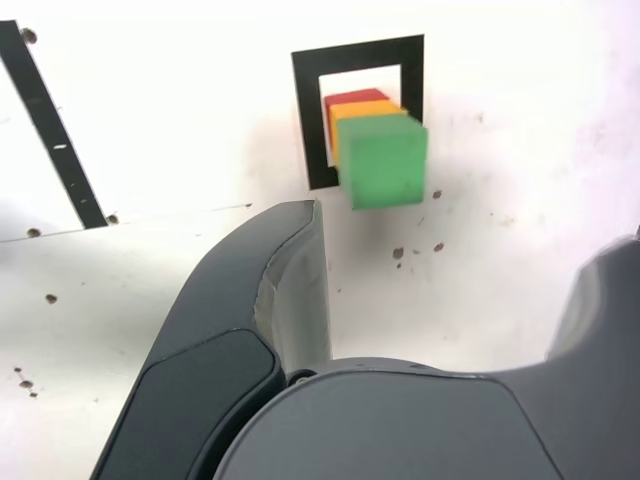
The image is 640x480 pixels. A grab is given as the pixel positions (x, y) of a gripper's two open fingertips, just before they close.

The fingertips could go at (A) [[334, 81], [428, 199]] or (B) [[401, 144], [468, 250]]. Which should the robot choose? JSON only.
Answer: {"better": "A", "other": "finger_hits_object"}

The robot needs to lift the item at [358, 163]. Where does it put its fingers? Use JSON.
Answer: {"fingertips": [[296, 135], [446, 166]]}

